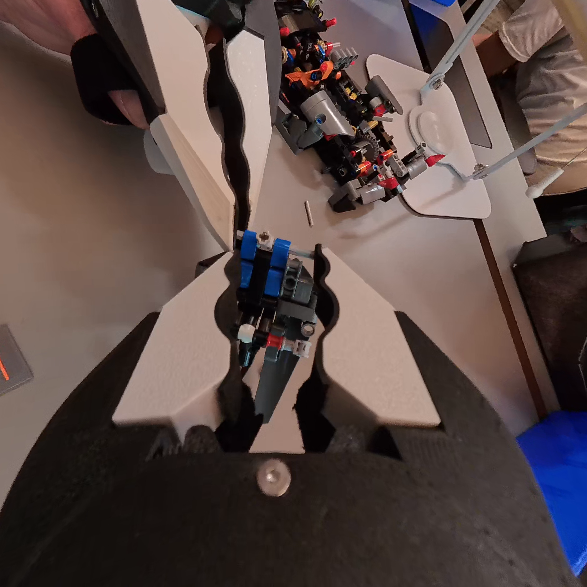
Which is farther out, the surface at (356, 487) or the surface at (79, 8)?
the surface at (79, 8)

Work out how far the surface at (478, 428) is from the camera's viewpoint. Say it as you would aloud.
seven centimetres

How far into the scene is the surface at (56, 35), counting from the camera? Say it as you would aloud.
thirteen centimetres

Find the depth of the surface at (575, 329). Say it as you would aloud.
thirty-five centimetres

Estimate depth: the surface at (40, 239). Say it as you would aloud.
sixteen centimetres

How far does the camera sit from the surface at (146, 79)? Say it as you would aloud.
ten centimetres

